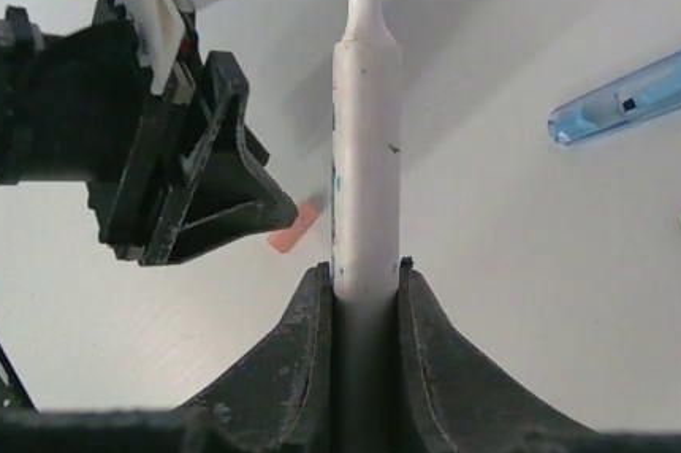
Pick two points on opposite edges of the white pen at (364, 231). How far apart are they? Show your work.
Physical size: about 1.2 cm
Endpoints: (331, 231), (398, 232)
Size in the image = sqrt((398 - 331)^2 + (232 - 231)^2) = 67 px
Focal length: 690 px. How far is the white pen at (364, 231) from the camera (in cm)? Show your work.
Distance = focal length * physical size / size in the image = 690 * 1.2 / 67 = 12.4 cm
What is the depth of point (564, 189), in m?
0.345
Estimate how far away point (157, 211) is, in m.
0.275
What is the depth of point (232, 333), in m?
0.377
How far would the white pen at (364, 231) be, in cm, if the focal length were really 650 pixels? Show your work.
Distance = focal length * physical size / size in the image = 650 * 1.2 / 67 = 11.6 cm
